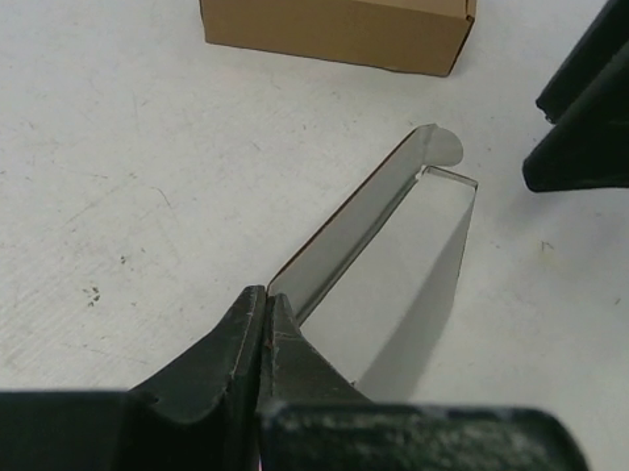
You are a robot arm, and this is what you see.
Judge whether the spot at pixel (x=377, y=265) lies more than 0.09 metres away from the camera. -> yes
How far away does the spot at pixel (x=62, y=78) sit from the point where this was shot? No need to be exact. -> About 35 centimetres.
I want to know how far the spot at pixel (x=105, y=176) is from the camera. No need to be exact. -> 31 centimetres from the camera.
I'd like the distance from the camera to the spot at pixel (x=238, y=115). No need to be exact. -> It's roughly 34 centimetres from the lens.
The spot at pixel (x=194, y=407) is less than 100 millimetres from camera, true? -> yes
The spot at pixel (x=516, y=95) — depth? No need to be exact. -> Looks like 37 centimetres.
